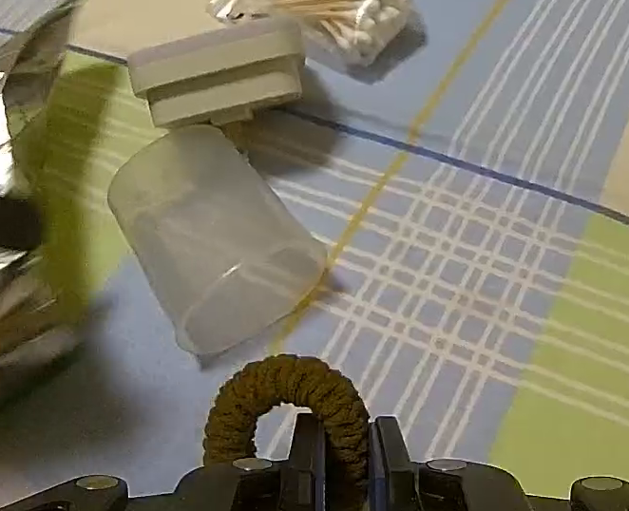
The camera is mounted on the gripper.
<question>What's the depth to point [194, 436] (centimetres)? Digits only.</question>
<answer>21.9</answer>
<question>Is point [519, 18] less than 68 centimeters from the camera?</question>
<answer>Yep</answer>
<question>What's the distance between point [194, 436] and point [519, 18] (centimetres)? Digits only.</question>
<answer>23.1</answer>
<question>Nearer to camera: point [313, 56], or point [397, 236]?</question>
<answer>point [397, 236]</answer>
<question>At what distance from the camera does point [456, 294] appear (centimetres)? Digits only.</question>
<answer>23.6</answer>
